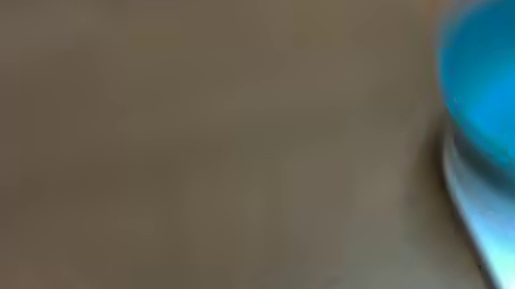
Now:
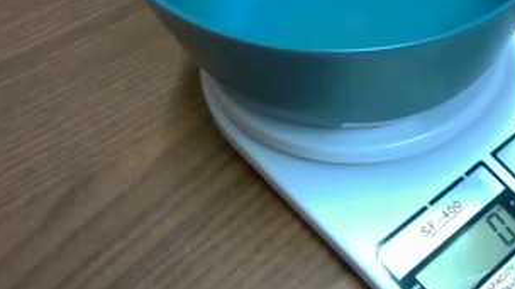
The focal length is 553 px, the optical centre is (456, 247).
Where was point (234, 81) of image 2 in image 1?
[477, 156]
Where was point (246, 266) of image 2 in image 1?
[431, 268]
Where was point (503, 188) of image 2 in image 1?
out of view
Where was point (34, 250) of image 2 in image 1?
[307, 212]
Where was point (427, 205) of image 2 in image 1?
out of view
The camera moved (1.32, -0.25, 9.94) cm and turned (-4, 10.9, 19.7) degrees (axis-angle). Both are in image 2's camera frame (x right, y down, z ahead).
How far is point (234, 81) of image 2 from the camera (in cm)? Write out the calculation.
In image 1: (477, 156)
Lens distortion: small
With the camera's turn undone = (477, 156) rotated by (4, -10.9, -19.7) degrees = (333, 131)
Shift in x = 333 - 234 = 99 px
Pixels from centre = 333 - 456 = -123 px
Depth = (focal length * move right - pixels from centre * move ahead) / shift = (553 * 1.32 - (-123) * 9.94) / 99 = (729.96 - (-1222.62)) / 99 = 1952.58 / 99 = 19.7 cm
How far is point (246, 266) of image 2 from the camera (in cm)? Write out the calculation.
In image 1: (431, 268)
Lens distortion: small
With the camera's turn undone = (431, 268) rotated by (4, -10.9, -19.7) degrees = (328, 256)
Shift in x = 328 - 246 = 82 px
Pixels from centre = 328 - 456 = -128 px
Depth = (focal length * move right - pixels from centre * move ahead) / shift = (553 * 1.32 - (-128) * 9.94) / 82 = (729.96 - (-1272.32)) / 82 = 2002.28 / 82 = 24.4 cm
